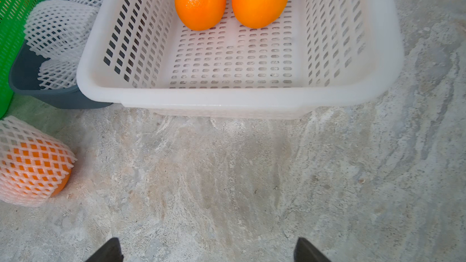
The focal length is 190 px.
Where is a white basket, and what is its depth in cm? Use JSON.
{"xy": [235, 99], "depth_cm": 14.7}
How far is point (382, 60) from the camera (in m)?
0.13
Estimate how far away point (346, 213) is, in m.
0.19
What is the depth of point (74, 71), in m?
0.29
